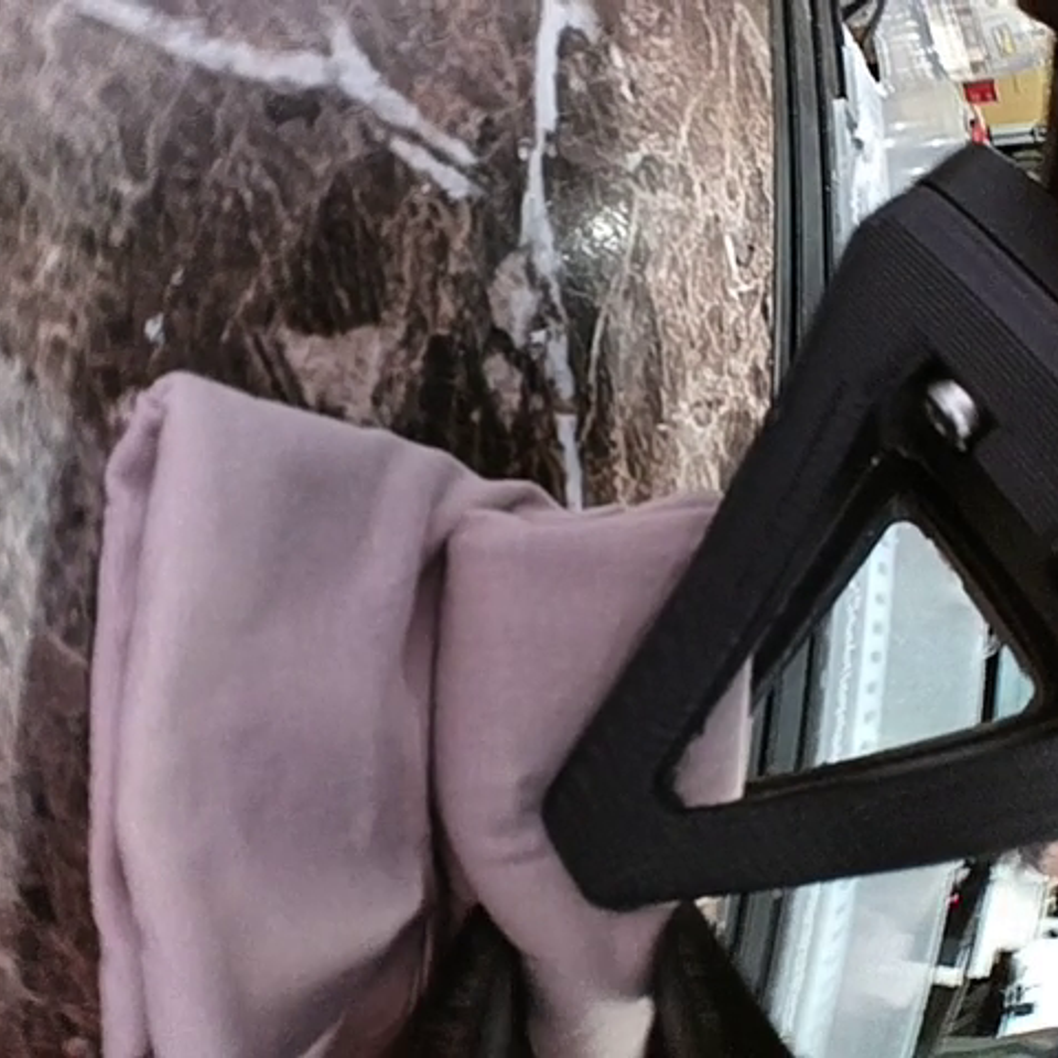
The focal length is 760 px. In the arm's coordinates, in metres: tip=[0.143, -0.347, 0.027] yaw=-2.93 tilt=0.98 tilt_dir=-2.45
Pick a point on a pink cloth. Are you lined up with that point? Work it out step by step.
Pink cloth: pixel (360, 644)
Spot straight below the gripper: (583, 932)
Offset right in the image ≈ -0.027 m
Offset up in the image ≈ 0.044 m
Image right, in the arm's axes = (cos(yaw), sin(yaw)) = (cos(-2.93), sin(-2.93)) = (-0.978, -0.210)
Image up, in the arm's axes = (-sin(yaw), cos(yaw)) = (0.210, -0.978)
Move = offset right · image right + offset up · image up = -0.027 · (-0.978, -0.210) + 0.044 · (0.210, -0.978) = (0.036, -0.037) m
Goal = tip + move = (0.143, -0.347) + (0.036, -0.037) = (0.179, -0.384) m
Distance to move = √(0.036² + (-0.037)²) = 0.052 m
Lined up (within 0.02 m)? 0.052 ≥ 0.02, so no
